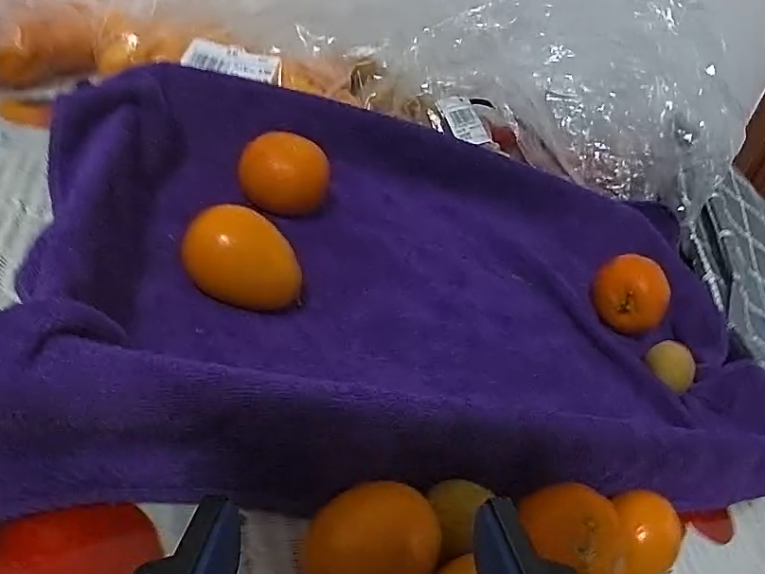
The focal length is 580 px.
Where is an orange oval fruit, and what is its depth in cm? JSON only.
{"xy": [238, 258], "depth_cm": 18.4}
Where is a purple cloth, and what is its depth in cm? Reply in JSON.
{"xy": [449, 343], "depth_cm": 22.8}
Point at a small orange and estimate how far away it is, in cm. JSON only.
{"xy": [369, 548], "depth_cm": 12.8}
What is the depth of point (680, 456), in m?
0.189
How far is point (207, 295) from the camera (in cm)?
19.2
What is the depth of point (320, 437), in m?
0.144
